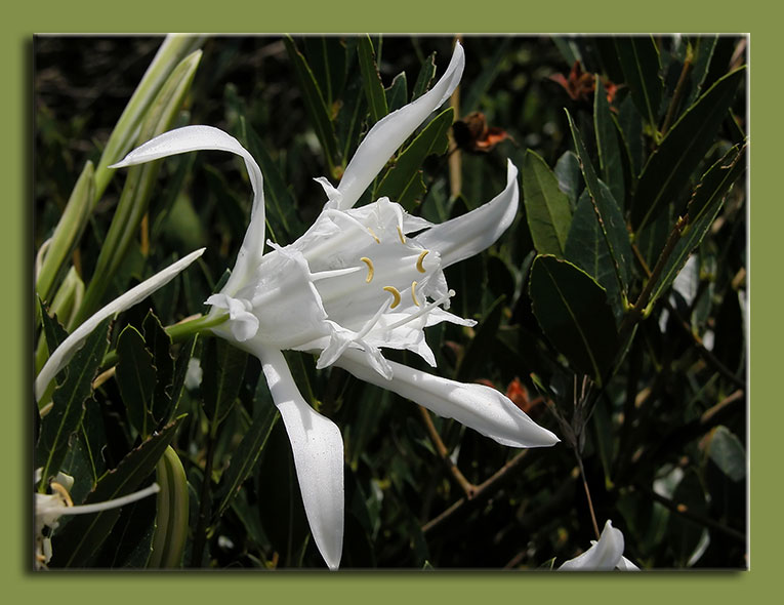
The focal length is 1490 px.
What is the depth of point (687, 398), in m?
0.576
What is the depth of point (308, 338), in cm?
42.0
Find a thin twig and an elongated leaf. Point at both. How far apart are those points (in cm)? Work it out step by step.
Thin twig: at (445, 455), depth: about 51.8 cm
Elongated leaf: at (606, 212), depth: about 46.1 cm
Difference across the image: about 9.4 cm
Depth difference = 51.8 - 46.1 = 5.7 cm
Distance = sqrt(difference across the image^2 + depth difference^2) = sqrt(9.4^2 + 5.7^2) = 11.0 cm
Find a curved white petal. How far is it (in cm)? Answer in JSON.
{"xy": [311, 456], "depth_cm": 40.5}
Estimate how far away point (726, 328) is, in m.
0.562
